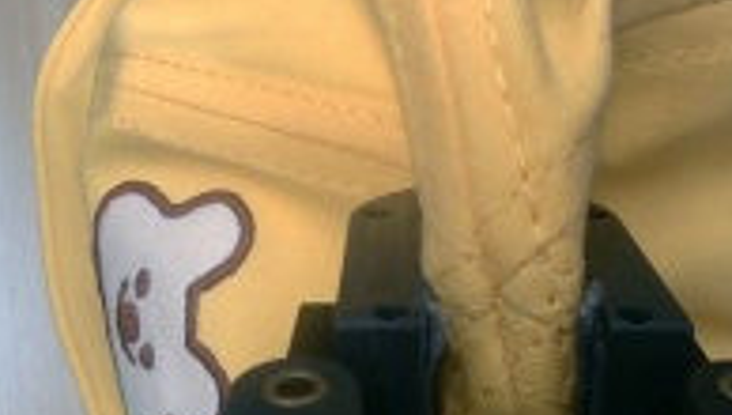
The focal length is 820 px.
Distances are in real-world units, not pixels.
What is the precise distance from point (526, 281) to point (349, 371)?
21 mm

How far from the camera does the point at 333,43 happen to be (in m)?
0.12

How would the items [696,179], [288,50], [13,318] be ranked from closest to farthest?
1. [288,50]
2. [696,179]
3. [13,318]

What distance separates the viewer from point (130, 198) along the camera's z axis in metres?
0.14

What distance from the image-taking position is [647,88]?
12.6 cm

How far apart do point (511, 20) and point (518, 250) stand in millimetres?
24

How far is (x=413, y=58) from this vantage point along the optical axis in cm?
8.6

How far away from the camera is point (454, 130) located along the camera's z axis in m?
0.09

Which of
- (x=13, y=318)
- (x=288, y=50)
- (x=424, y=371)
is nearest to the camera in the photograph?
(x=424, y=371)

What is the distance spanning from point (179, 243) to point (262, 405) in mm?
64

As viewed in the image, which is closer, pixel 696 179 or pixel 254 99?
pixel 254 99

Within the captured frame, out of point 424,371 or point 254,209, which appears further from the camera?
point 254,209

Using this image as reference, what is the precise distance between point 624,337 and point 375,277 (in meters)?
0.03

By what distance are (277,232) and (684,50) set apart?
2.66 inches

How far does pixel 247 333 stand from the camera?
0.401ft

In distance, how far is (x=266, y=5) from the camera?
0.12m

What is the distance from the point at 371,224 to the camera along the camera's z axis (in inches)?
3.95

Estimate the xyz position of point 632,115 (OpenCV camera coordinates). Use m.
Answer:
(0.042, -0.015, 0.129)

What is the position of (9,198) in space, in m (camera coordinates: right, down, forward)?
(-0.173, -0.004, 0.403)

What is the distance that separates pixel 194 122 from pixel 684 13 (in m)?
0.07

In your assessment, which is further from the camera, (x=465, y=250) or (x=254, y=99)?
(x=254, y=99)

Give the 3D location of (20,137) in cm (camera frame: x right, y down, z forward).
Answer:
(-17.3, -3.5, 41.8)

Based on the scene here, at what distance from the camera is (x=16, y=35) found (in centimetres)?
44.3
